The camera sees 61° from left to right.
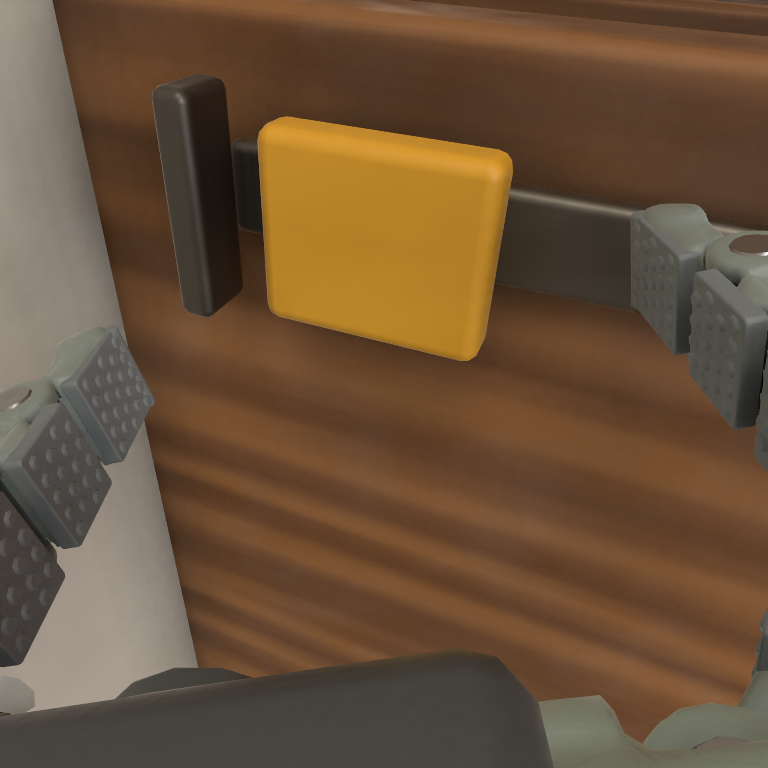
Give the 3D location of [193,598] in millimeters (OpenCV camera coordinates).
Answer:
(-100, 113, 342)

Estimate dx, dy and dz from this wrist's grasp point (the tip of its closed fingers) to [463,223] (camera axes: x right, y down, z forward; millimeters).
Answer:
(19, -18, -9)

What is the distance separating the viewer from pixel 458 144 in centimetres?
14.0

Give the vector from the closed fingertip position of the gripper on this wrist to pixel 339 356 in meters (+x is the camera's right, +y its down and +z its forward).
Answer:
(-0.012, 0.007, 0.068)

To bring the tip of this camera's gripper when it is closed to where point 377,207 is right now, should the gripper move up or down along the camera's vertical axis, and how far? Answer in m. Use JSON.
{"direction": "up", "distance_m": 0.023}

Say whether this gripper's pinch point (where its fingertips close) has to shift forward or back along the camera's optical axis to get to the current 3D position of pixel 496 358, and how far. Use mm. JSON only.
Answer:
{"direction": "forward", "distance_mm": 46}

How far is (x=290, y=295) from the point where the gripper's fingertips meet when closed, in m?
0.029

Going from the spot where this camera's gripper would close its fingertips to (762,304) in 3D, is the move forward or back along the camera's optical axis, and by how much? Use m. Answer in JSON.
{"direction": "back", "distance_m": 0.049}

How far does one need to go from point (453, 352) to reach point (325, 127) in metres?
0.059

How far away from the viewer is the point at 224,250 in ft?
0.583

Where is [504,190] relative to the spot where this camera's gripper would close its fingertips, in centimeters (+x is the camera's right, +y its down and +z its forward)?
(2.8, -2.4, -1.3)

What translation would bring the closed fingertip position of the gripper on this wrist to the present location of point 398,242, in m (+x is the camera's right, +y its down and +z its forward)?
(0.006, -0.016, -0.001)

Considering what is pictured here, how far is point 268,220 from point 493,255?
2.15 inches

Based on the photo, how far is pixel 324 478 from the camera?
0.829ft

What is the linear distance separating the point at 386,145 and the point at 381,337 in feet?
0.153

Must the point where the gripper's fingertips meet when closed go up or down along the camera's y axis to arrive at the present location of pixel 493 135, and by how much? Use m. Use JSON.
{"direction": "up", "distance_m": 0.045}

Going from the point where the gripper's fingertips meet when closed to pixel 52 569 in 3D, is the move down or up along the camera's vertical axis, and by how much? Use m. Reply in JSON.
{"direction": "down", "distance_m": 0.048}

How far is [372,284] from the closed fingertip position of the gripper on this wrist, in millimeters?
11

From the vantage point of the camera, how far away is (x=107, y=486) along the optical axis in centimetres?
13.4

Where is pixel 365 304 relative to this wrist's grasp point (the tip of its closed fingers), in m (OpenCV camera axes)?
(-0.002, -0.004, 0.011)
